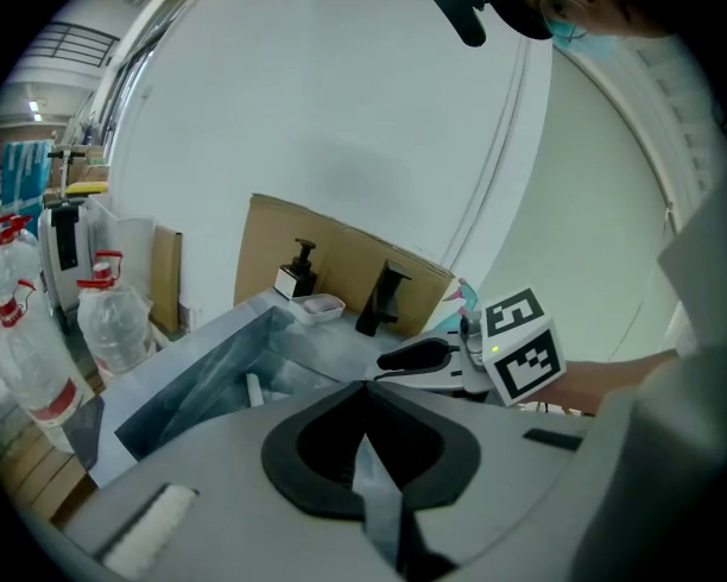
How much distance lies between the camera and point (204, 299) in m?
0.59

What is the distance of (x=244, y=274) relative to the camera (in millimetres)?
514

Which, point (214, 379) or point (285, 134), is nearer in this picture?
point (214, 379)

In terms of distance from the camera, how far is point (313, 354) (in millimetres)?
387

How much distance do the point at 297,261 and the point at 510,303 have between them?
0.38 meters

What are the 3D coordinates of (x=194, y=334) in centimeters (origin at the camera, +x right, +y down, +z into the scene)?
(-24.8, 6.3, 19.9)

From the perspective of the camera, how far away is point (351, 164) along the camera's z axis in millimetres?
407

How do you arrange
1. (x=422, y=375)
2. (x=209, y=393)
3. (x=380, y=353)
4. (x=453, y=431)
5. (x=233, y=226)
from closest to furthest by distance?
(x=453, y=431) < (x=422, y=375) < (x=209, y=393) < (x=380, y=353) < (x=233, y=226)

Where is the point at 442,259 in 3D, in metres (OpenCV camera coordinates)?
(0.212, -0.085, 0.456)

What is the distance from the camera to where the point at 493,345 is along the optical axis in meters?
0.12

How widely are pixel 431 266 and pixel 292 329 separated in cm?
36.3

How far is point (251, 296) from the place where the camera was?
527mm

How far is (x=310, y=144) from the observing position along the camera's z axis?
15.60 inches

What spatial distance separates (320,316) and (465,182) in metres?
0.49

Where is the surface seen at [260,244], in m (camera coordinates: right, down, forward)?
(-0.302, -0.140, 0.476)

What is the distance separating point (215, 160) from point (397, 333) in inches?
32.17

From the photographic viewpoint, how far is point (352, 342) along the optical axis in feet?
1.21

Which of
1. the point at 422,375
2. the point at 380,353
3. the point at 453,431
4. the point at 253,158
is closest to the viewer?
the point at 453,431

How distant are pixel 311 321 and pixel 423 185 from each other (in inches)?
16.57

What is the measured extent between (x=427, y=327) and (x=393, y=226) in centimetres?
28.4

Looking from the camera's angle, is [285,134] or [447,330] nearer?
[447,330]

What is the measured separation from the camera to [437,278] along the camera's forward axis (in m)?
0.43

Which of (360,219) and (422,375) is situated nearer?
(422,375)
